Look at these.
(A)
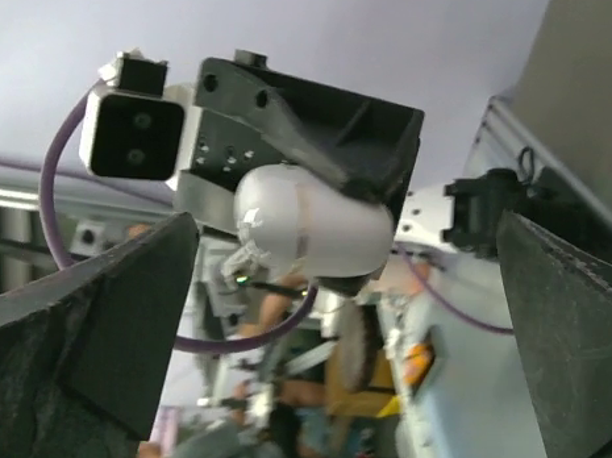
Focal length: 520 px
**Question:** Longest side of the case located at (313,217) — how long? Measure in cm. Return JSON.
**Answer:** {"answer_cm": 4.4}

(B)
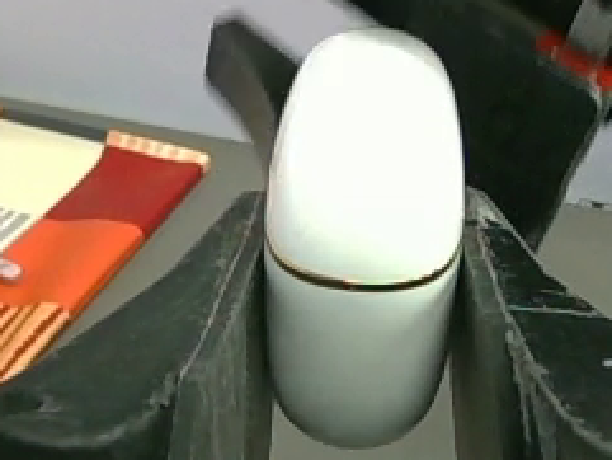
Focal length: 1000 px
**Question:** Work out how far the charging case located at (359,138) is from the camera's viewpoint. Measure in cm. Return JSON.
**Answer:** {"answer_cm": 11.0}

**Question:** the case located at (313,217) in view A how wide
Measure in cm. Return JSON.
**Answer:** {"answer_cm": 2.9}

